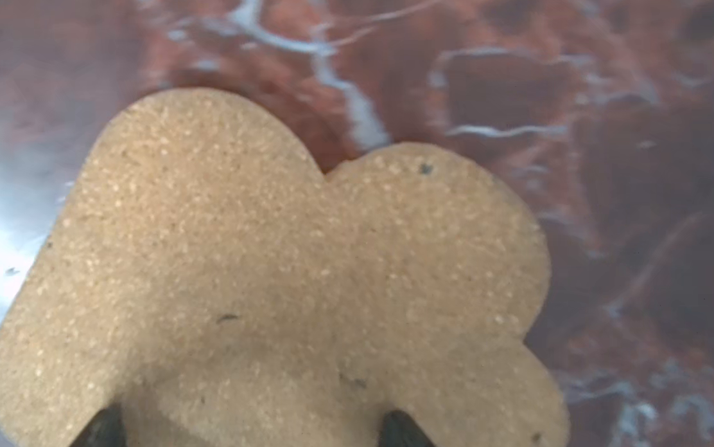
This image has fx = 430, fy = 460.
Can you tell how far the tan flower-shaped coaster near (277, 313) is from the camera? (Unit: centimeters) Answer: 9.0
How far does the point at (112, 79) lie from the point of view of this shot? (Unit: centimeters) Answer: 7.2
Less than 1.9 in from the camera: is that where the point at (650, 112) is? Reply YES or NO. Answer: NO
